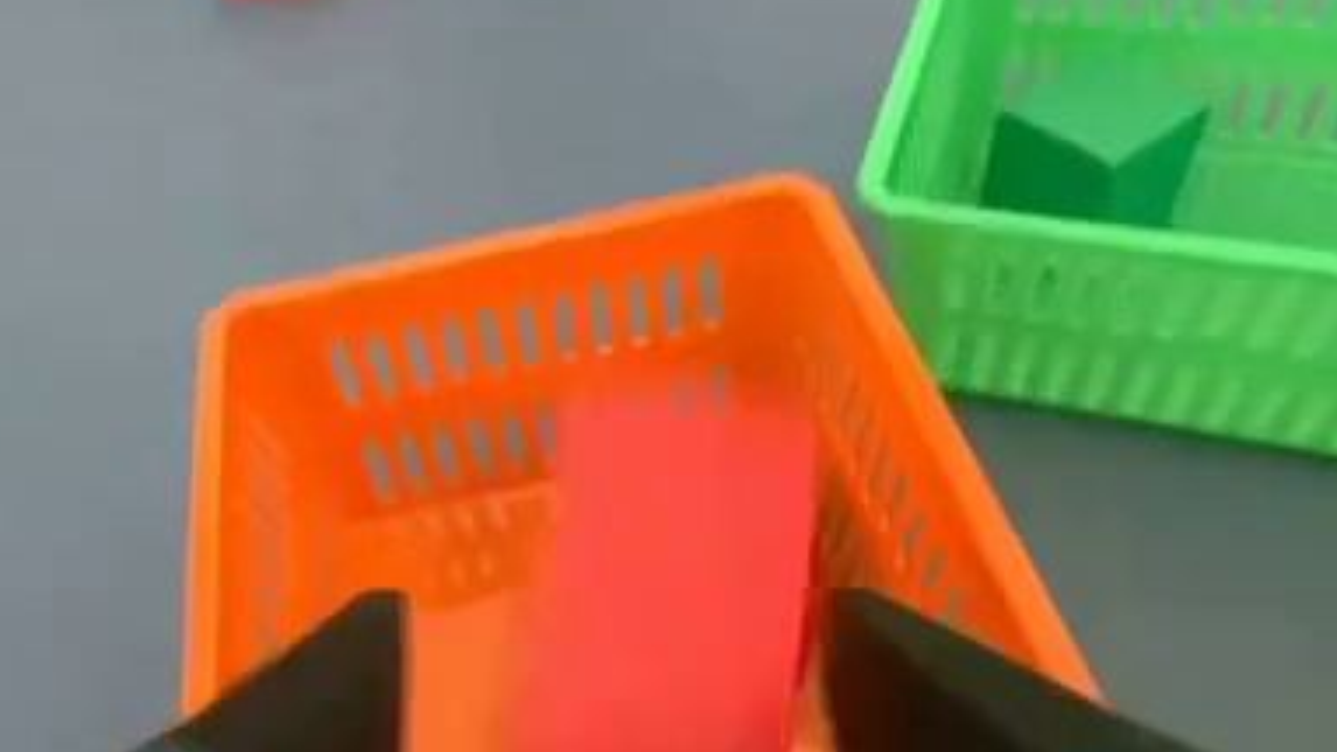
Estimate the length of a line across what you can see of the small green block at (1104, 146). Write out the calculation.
True size ≈ 3.9 cm
Edge pixels: (995, 129), (1192, 160)
Apparent size = sqrt((1192 - 995)^2 + (160 - 129)^2) = 199 px
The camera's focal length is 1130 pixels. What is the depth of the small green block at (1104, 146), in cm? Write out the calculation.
Distance from the camera = focal length * true size / apparent size = 1130 * 3.9 / 199 = 22.1 cm
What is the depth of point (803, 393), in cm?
20.2
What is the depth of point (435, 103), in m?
0.33
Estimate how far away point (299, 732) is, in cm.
7.3
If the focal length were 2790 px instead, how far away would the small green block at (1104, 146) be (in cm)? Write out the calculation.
Distance from the camera = focal length * true size / apparent size = 2790 * 3.9 / 199 = 54.7 cm
